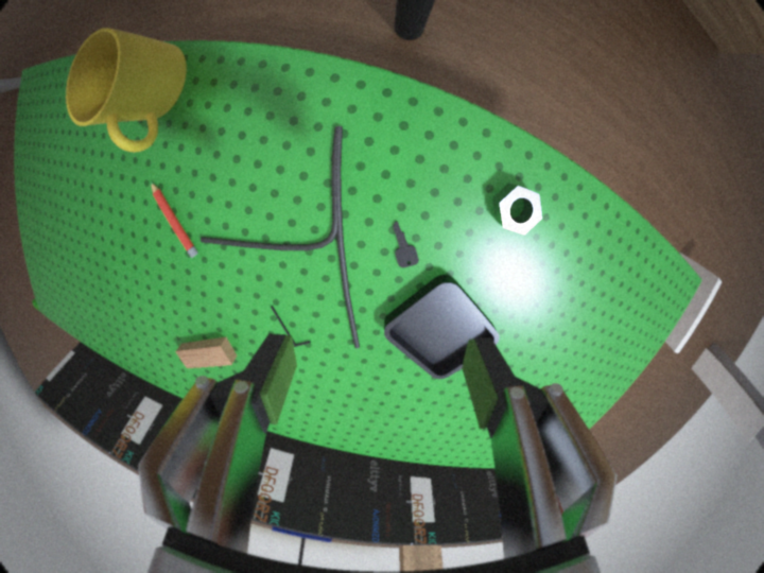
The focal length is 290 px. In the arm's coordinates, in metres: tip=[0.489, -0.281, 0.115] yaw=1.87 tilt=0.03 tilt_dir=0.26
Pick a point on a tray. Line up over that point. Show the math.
Tray: at (437, 326)
Going straight down, the gripper lands at: (382, 228)
Offset right in the image: about 0.060 m
Offset up in the image: about -0.103 m
Image right, in the arm's axes = (cos(yaw), sin(yaw)) = (cos(1.87), sin(1.87)) = (-0.295, 0.956)
Image up, in the arm's axes = (-sin(yaw), cos(yaw)) = (-0.956, -0.295)
Move = offset right * image right + offset up * image up = 0.060 * (-0.295, 0.956) + (-0.103) * (-0.956, -0.295) = (0.081, 0.088) m
Target = tip + move = (0.489, -0.281) + (0.081, 0.088) = (0.570, -0.193) m
Length of the move = sqrt(0.081^2 + 0.088^2) = 0.120 m
Lined up before the move (within 0.02 m)? 0.120 >= 0.02, so no
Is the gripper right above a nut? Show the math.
Nut: at (527, 211)
Going straight down, the gripper lands at: (382, 228)
Offset right in the image: about 0.132 m
Offset up in the image: about 0.026 m
Image right, in the arm's axes = (cos(yaw), sin(yaw)) = (cos(1.87), sin(1.87)) = (-0.295, 0.956)
Image up, in the arm's axes = (-sin(yaw), cos(yaw)) = (-0.956, -0.295)
Move = offset right * image right + offset up * image up = 0.132 * (-0.295, 0.956) + 0.026 * (-0.956, -0.295) = (-0.064, 0.119) m
Target = tip + move = (0.489, -0.281) + (-0.064, 0.119) = (0.425, -0.162) m
Length of the move = sqrt((-0.064)^2 + 0.119^2) = 0.135 m
Lined up (within 0.02 m)? 0.135 >= 0.02, so no
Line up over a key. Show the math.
Key: at (404, 249)
Going straight down, the gripper lands at: (382, 228)
Offset right in the image: about 0.020 m
Offset up in the image: about -0.019 m
Image right, in the arm's axes = (cos(yaw), sin(yaw)) = (cos(1.87), sin(1.87)) = (-0.295, 0.956)
Image up, in the arm's axes = (-sin(yaw), cos(yaw)) = (-0.956, -0.295)
Move = offset right * image right + offset up * image up = 0.020 * (-0.295, 0.956) + (-0.019) * (-0.956, -0.295) = (0.012, 0.025) m
Target = tip + move = (0.489, -0.281) + (0.012, 0.025) = (0.501, -0.256) m
Length of the move = sqrt(0.012^2 + 0.025^2) = 0.028 m
Lined up before the move (within 0.02 m)? 0.028 >= 0.02, so no
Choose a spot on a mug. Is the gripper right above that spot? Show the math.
Mug: at (135, 89)
Going straight down, the gripper lands at: (382, 228)
Offset right in the image: about -0.195 m
Offset up in the image: about 0.147 m
Image right, in the arm's axes = (cos(yaw), sin(yaw)) = (cos(1.87), sin(1.87)) = (-0.295, 0.956)
Image up, in the arm's axes = (-sin(yaw), cos(yaw)) = (-0.956, -0.295)
Move = offset right * image right + offset up * image up = -0.195 * (-0.295, 0.956) + 0.147 * (-0.956, -0.295) = (-0.083, -0.230) m
Target = tip + move = (0.489, -0.281) + (-0.083, -0.230) = (0.406, -0.511) m
Length of the move = sqrt((-0.083)^2 + (-0.230)^2) = 0.245 m
Lined up (within 0.02 m)? 0.245 >= 0.02, so no
